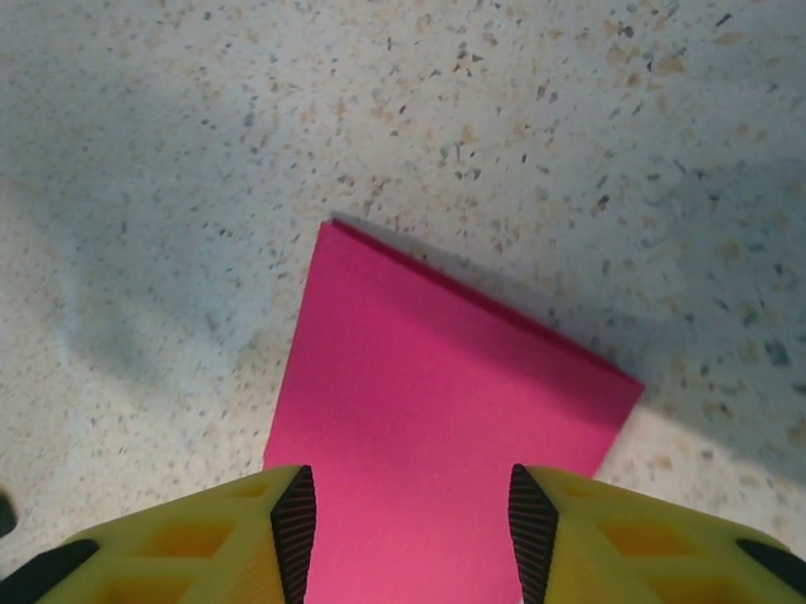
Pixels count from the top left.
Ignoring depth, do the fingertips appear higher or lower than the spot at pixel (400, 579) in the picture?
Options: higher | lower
higher
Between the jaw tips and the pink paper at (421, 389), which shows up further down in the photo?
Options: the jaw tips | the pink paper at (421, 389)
the jaw tips
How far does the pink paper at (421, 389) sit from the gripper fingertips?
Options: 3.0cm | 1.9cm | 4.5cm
4.5cm
